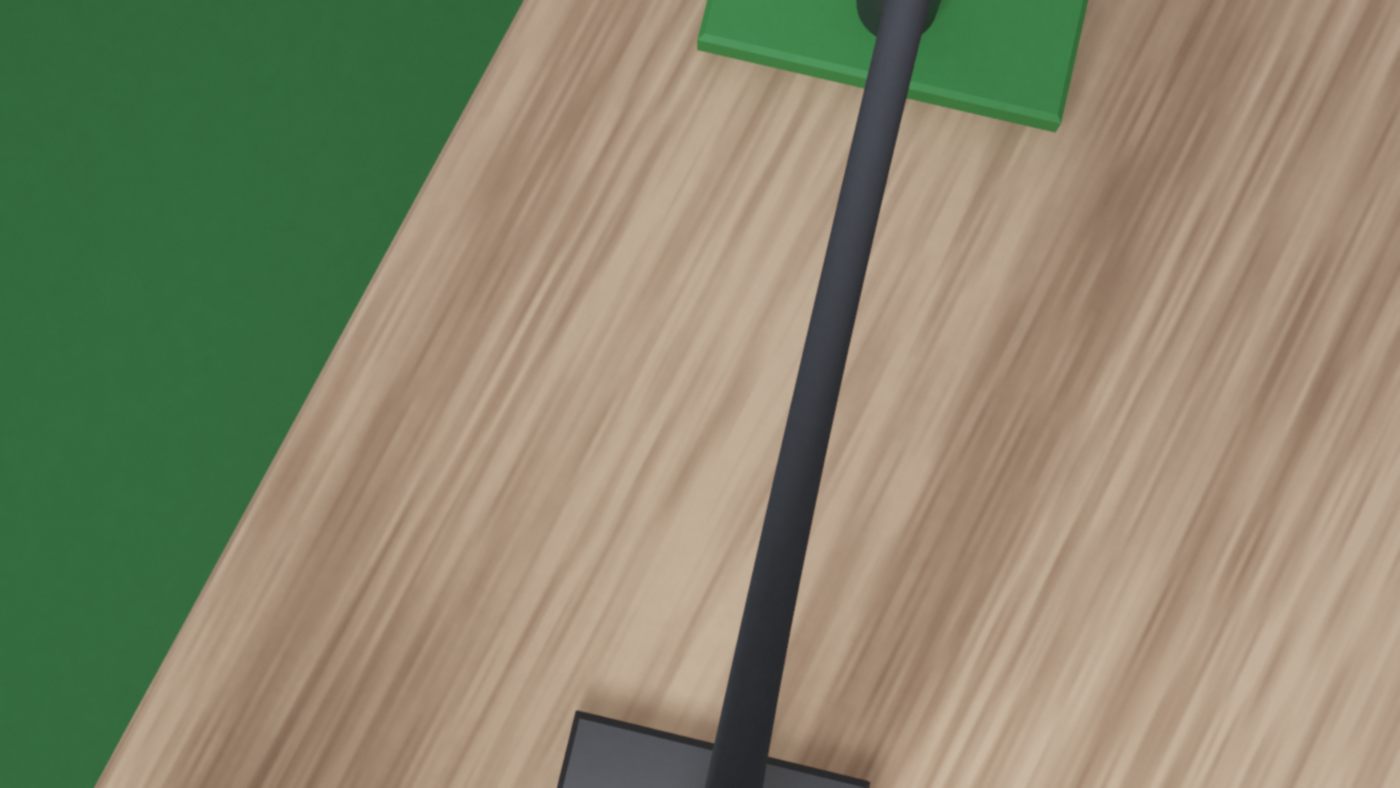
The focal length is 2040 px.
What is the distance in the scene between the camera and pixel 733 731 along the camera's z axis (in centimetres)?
38.0

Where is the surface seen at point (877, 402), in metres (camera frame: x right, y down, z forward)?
(0.057, 0.003, 0.660)

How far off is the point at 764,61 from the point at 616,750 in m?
0.227

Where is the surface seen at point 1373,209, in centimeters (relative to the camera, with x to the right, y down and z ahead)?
(22.0, -6.0, 66.8)

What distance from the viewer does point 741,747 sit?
37.5 centimetres

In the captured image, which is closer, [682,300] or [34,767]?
[682,300]

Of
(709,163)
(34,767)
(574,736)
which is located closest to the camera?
(574,736)

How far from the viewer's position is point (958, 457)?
0.657 m

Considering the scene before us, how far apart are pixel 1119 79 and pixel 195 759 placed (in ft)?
1.217

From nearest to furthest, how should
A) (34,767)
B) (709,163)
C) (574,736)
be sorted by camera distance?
(574,736) < (709,163) < (34,767)

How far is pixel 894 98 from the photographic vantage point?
491 millimetres

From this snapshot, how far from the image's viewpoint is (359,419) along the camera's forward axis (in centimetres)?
65.9

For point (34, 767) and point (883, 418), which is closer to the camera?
point (883, 418)

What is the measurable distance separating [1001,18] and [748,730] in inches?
13.71

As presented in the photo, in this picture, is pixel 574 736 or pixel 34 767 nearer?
pixel 574 736

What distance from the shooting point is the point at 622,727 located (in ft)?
2.069

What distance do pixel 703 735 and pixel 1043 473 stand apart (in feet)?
0.450

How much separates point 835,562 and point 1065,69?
17.6cm

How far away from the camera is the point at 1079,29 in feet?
2.174

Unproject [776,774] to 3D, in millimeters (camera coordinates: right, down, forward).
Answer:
(24, 117, 628)

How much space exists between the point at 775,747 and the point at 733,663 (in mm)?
245

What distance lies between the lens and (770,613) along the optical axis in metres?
0.417

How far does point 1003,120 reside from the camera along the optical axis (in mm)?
670
